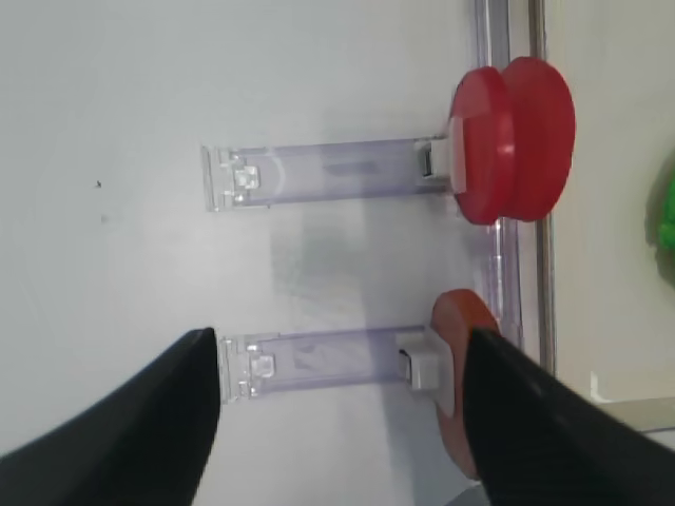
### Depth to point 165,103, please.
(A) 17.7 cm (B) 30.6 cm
B

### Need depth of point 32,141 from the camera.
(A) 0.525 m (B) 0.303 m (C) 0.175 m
B

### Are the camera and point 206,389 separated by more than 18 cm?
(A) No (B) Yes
A

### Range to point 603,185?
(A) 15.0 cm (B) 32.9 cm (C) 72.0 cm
B

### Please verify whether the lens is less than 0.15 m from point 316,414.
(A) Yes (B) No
B

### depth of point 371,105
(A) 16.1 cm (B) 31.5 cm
B

